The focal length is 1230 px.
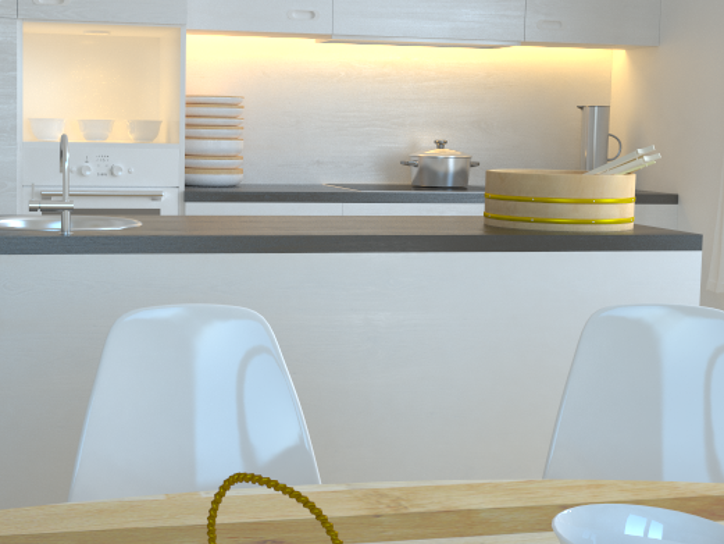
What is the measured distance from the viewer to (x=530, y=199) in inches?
120

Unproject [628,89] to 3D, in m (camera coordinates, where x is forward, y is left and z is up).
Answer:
(5.40, -1.15, 0.79)

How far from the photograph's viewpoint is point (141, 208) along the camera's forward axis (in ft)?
14.5

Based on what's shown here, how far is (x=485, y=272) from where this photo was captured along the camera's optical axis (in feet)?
9.43

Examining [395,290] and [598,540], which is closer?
[598,540]

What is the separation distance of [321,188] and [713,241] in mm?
1515

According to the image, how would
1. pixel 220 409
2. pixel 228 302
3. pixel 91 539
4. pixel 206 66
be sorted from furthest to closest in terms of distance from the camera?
pixel 206 66 > pixel 228 302 > pixel 220 409 > pixel 91 539

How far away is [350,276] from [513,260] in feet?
1.29

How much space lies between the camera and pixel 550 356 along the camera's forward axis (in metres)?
2.95

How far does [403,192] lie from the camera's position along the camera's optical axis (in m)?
4.69

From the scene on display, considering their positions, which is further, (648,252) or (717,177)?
(717,177)

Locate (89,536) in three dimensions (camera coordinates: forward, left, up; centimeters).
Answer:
(137, 31, -30)

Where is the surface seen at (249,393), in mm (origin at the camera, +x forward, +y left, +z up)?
(1988, 182, -195)

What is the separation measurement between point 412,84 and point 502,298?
8.31 feet

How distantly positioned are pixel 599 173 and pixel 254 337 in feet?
4.34

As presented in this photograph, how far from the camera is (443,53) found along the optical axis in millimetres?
5297

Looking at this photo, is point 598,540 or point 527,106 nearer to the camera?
point 598,540

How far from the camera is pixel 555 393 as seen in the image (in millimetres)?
2962

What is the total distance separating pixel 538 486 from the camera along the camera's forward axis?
5.38ft

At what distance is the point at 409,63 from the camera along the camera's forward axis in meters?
5.26

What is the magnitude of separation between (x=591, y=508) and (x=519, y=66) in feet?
14.9

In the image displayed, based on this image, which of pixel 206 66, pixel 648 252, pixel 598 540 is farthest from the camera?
pixel 206 66

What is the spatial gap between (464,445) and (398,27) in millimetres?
2349
